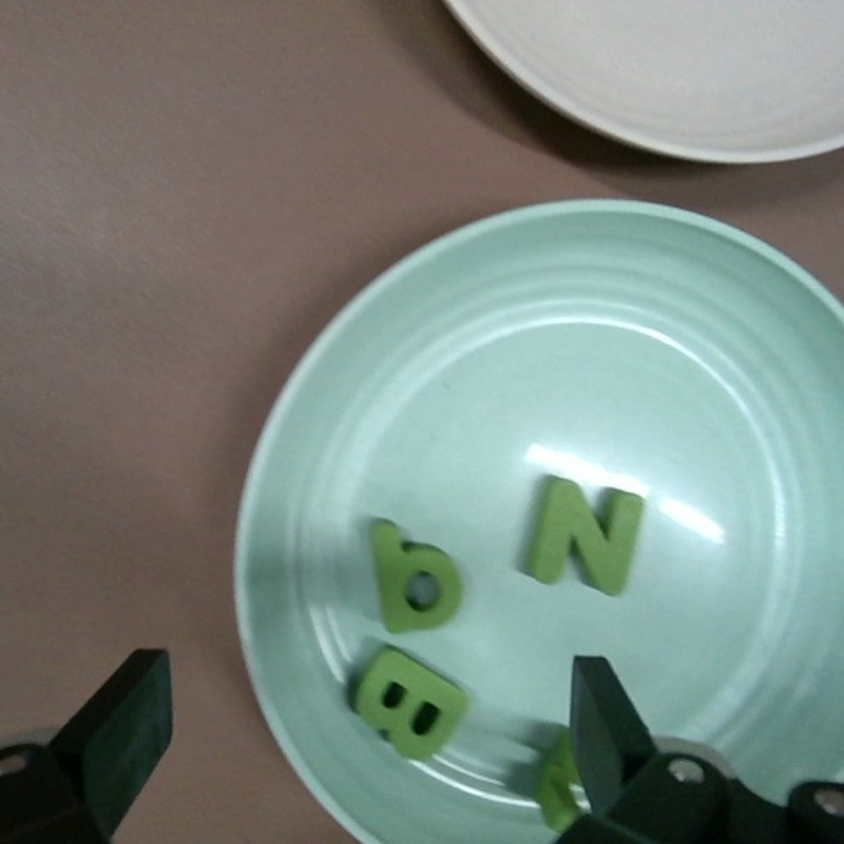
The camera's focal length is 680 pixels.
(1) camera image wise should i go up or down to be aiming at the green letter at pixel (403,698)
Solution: Down.
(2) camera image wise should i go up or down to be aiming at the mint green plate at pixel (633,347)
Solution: Up.
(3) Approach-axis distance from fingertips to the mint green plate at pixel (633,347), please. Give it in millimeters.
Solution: 49 mm.
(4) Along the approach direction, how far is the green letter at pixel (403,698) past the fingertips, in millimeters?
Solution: 29 mm.
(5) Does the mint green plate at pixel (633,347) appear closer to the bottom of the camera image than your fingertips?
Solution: No.
